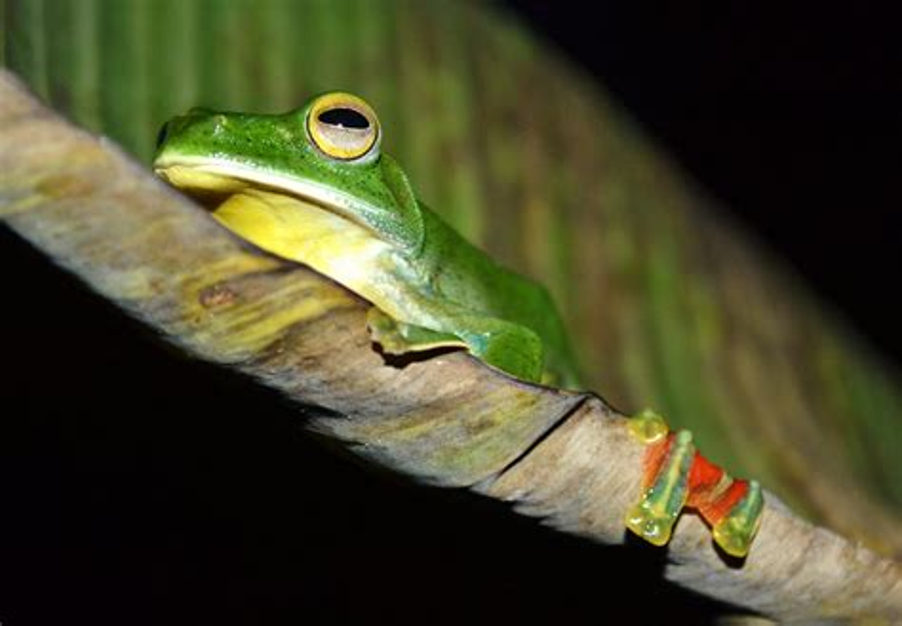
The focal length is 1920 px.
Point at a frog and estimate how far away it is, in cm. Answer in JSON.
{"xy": [394, 257], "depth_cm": 23.8}
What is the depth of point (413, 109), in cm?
29.9
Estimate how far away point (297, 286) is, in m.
0.159
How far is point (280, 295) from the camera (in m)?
0.158
